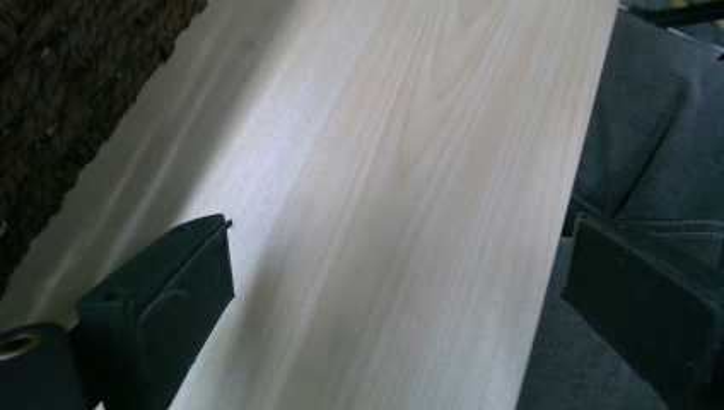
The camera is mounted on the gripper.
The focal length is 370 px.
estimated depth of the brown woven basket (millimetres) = 104
